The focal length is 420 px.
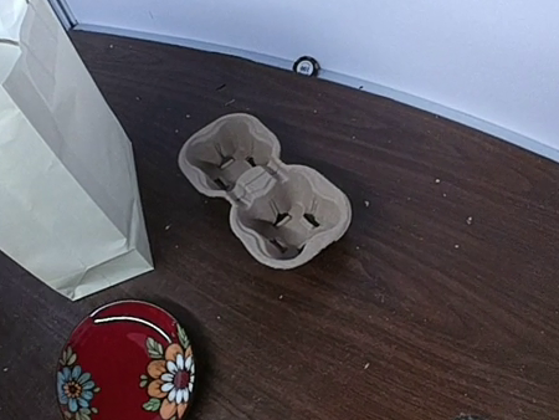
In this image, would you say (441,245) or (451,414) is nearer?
(451,414)

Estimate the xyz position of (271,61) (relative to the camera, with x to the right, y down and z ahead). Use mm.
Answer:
(-11, -227, 619)

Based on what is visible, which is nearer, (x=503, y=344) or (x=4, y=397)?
(x=503, y=344)

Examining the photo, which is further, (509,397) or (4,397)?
(4,397)

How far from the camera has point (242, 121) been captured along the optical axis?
1.582 ft

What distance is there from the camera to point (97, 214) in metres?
0.349

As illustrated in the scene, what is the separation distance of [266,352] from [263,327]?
2.5 centimetres

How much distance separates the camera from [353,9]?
1.594 feet

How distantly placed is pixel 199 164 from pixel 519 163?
38.1cm

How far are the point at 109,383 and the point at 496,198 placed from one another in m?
0.453

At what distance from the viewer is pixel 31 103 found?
0.256 meters

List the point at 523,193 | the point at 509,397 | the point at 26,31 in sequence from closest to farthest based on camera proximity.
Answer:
the point at 26,31 < the point at 509,397 < the point at 523,193

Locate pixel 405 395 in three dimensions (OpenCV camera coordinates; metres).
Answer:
(0.112, 0.162, 0.335)

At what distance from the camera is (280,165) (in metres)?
0.440

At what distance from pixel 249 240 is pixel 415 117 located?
27.0 centimetres

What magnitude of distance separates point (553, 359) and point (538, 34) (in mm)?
331

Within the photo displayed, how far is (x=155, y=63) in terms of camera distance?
0.659 metres

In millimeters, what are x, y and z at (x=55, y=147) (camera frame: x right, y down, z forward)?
(-168, -49, 285)

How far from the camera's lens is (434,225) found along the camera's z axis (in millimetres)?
421

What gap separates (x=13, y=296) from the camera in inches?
17.95

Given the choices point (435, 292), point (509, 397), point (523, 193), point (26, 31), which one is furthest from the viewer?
point (523, 193)

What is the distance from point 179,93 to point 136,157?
125mm

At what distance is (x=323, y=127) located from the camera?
516mm
